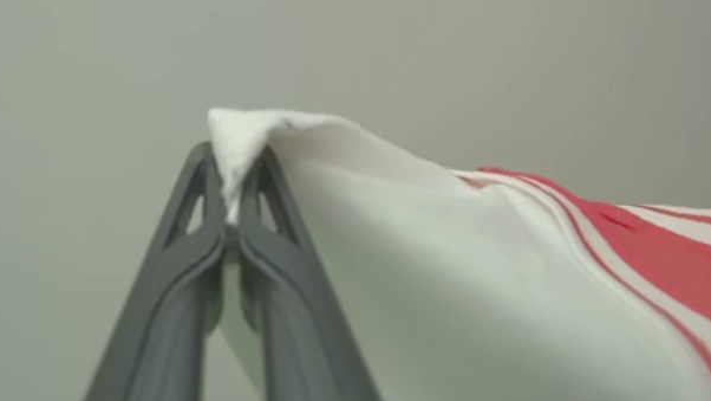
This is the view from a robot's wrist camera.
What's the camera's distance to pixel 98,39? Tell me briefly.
Close to 37.5 centimeters.
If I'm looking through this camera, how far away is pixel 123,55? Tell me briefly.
38.4 centimeters.
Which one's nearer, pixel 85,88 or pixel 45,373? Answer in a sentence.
It's pixel 85,88.
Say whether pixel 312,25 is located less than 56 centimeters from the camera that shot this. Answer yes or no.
yes
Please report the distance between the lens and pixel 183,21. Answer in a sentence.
The camera is 39.0 centimeters from pixel 183,21.
